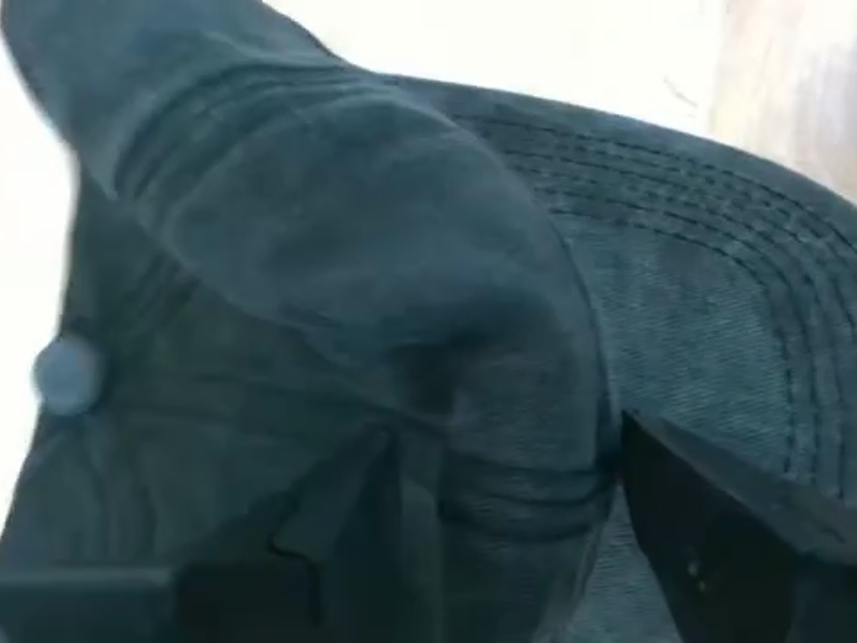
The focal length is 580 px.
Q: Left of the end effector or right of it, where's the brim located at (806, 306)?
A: Looks like right.
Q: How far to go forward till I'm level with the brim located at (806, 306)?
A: 1.4 centimeters.
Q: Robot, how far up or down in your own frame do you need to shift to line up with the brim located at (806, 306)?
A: I'd say 2.0 centimeters up.
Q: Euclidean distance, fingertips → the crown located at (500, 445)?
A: It's 1.6 centimeters.
